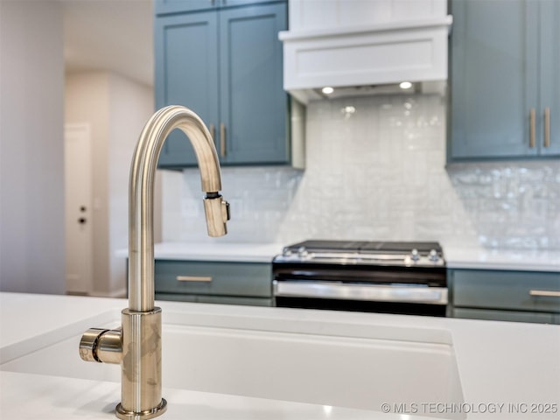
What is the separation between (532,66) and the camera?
2.47 meters

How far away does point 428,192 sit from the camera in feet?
9.78

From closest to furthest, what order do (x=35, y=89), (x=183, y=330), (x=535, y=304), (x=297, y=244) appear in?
(x=183, y=330), (x=535, y=304), (x=297, y=244), (x=35, y=89)

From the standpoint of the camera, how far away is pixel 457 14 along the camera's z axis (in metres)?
2.56

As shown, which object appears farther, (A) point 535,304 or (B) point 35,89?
(B) point 35,89

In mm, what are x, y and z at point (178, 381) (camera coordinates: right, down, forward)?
(-240, 402, 1167)

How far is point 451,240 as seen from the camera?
295cm

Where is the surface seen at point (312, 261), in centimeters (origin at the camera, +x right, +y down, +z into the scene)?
(17, 26, 250)

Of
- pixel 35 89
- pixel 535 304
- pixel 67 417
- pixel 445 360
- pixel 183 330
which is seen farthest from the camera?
pixel 35 89

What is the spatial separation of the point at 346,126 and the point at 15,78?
90.1 inches

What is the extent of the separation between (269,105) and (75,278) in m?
3.91

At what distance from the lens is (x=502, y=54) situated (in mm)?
2510

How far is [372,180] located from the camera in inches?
121

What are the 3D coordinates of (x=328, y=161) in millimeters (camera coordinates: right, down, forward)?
(308, -308, 3152)

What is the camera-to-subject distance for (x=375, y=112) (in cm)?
306

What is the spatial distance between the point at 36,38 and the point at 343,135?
2359 millimetres

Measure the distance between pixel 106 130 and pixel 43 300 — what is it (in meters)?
4.52

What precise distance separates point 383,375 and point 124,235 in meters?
5.31

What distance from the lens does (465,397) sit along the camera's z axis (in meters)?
0.69

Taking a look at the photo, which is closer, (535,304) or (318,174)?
(535,304)

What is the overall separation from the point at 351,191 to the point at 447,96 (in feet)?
2.64

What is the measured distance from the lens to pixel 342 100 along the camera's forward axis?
3113mm

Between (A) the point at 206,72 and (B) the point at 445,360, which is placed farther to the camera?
(A) the point at 206,72
